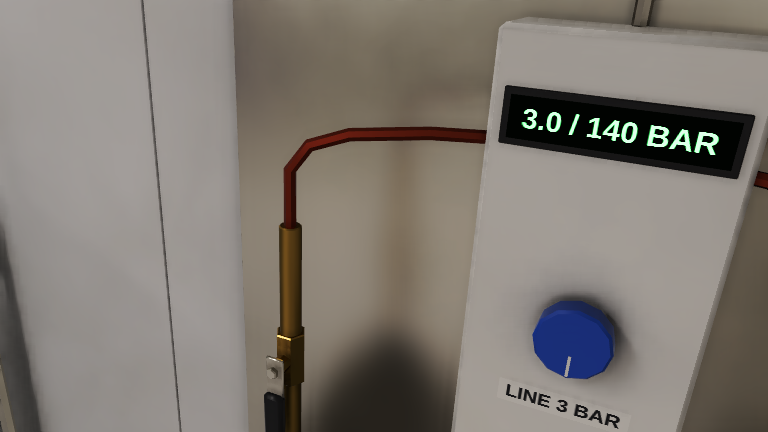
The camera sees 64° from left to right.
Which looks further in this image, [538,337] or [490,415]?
[490,415]

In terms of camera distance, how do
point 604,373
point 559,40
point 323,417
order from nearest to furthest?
point 559,40, point 604,373, point 323,417

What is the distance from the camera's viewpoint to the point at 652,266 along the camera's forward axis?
1.362ft

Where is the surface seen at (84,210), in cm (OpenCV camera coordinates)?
(-37.9, -0.7, 77.6)

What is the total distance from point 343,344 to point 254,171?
206 mm

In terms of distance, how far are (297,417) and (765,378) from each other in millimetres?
388

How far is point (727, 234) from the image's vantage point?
0.39 metres

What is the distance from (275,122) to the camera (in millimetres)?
600

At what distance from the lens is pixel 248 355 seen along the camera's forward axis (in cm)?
72.1

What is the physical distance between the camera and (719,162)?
376mm

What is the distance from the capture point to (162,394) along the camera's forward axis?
83.4cm

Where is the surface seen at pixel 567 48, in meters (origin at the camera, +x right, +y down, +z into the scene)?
(0.117, -0.107, 0.392)

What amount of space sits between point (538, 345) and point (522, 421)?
0.09m

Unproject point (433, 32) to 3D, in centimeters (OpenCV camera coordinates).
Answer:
(4.1, -15.2, 50.9)

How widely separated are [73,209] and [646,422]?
69.6 cm

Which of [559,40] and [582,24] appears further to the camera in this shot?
[582,24]

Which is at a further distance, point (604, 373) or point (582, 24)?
point (604, 373)

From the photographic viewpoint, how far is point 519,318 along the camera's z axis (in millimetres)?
468

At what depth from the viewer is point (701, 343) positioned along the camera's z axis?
0.42 meters

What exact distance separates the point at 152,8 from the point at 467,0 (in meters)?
0.34

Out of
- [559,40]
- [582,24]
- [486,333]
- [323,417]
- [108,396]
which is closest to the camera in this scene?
[559,40]

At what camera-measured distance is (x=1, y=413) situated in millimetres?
929

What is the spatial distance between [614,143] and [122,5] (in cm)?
52.4
